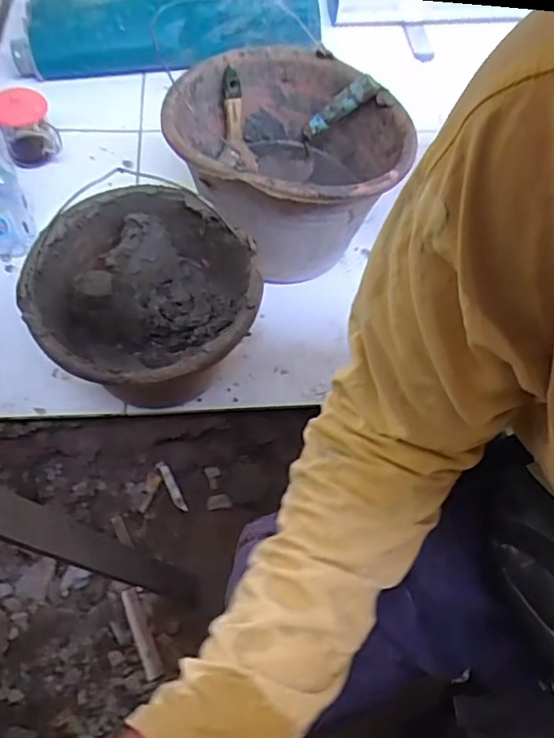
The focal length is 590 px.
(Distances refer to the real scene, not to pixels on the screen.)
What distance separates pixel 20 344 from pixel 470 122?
2.066ft

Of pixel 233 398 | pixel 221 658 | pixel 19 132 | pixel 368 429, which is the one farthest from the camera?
pixel 19 132

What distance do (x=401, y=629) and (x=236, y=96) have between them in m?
0.653

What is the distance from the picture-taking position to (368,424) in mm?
383

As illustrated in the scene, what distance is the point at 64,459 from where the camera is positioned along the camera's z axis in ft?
2.643

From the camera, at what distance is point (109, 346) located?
2.167 feet

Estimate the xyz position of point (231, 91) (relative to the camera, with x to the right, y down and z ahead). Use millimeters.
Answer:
(-58, -354, 756)

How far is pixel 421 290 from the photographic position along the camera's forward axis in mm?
256

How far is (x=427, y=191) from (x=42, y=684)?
2.336ft

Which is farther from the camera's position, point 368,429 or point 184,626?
point 184,626

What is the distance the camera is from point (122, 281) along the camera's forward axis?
2.193ft

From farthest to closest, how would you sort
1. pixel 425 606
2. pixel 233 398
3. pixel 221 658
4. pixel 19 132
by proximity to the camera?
pixel 19 132 → pixel 233 398 → pixel 425 606 → pixel 221 658

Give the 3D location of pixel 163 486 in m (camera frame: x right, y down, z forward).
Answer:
(-0.155, 0.160, 0.811)

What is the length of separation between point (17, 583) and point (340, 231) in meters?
0.585

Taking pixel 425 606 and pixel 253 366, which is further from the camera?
pixel 253 366

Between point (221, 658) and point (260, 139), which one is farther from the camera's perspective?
point (260, 139)

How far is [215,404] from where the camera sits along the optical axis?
71.3 cm

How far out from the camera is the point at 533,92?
0.634 feet

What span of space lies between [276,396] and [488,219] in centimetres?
51.4

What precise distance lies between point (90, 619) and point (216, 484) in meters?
0.228

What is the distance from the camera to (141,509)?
2.646 ft

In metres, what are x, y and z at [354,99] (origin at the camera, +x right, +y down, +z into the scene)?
(0.093, -0.325, 0.713)

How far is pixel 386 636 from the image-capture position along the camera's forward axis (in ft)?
1.373
